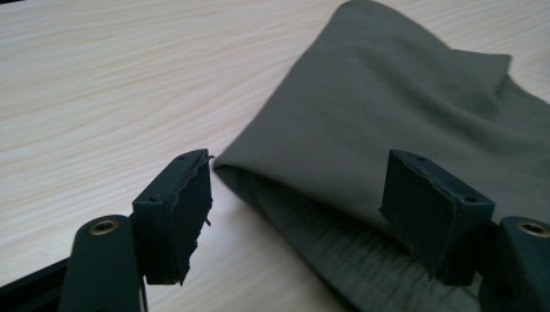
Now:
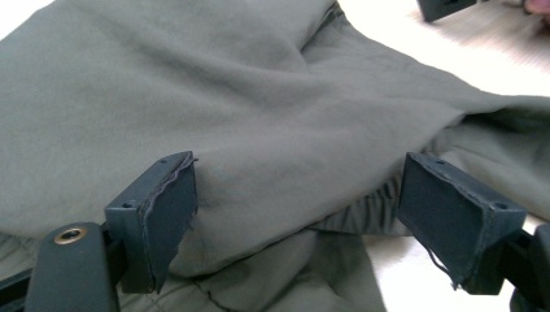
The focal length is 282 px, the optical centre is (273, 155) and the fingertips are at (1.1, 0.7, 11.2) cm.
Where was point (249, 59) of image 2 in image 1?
[462, 105]
